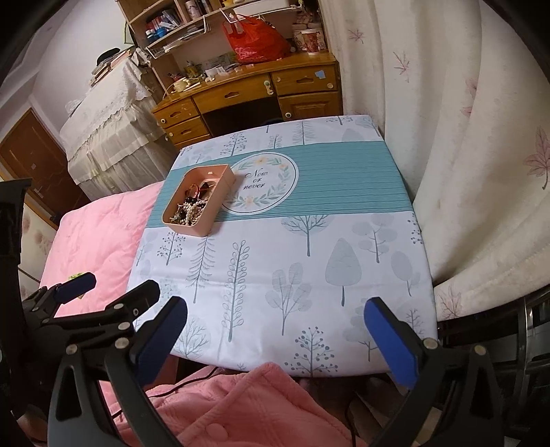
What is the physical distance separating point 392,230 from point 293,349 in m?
0.267

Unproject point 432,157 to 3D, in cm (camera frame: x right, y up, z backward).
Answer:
(25.1, 12.6, -25.1)

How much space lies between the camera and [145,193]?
2.806ft

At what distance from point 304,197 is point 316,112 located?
0.888 meters

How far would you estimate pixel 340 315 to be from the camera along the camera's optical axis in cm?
29.9

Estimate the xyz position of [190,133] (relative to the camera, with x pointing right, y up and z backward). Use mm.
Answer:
(-586, 709, -1240)

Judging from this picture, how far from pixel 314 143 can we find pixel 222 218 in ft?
1.007

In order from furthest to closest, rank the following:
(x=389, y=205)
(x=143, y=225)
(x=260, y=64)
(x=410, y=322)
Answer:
1. (x=260, y=64)
2. (x=143, y=225)
3. (x=389, y=205)
4. (x=410, y=322)

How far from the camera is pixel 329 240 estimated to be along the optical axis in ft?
1.204

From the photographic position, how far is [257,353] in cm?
29.9

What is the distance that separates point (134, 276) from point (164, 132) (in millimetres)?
1321

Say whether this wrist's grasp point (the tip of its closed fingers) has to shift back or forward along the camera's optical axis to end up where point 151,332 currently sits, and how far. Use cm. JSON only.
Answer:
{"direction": "back", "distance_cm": 5.7}

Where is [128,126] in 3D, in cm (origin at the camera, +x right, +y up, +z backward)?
(-103.8, 77.2, -105.5)

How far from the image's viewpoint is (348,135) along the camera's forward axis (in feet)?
1.640

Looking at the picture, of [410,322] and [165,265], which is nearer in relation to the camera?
[410,322]

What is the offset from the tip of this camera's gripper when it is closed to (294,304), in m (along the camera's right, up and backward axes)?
(0.029, -0.074, -0.197)

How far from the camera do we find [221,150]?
1.991ft

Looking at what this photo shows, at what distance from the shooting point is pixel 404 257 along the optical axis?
0.313 meters

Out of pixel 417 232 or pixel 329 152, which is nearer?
pixel 417 232

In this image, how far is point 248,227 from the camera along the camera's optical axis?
42.6cm

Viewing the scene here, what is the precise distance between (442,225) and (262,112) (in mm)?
1324

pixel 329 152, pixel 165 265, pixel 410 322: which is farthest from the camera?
pixel 329 152

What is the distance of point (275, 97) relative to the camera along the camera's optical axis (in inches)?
39.46

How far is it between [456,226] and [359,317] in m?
0.199

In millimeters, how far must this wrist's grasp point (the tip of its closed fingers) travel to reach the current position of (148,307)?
93

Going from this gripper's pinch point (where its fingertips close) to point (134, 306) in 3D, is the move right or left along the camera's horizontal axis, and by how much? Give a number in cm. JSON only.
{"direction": "left", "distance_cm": 9.5}

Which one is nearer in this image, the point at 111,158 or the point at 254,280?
the point at 254,280
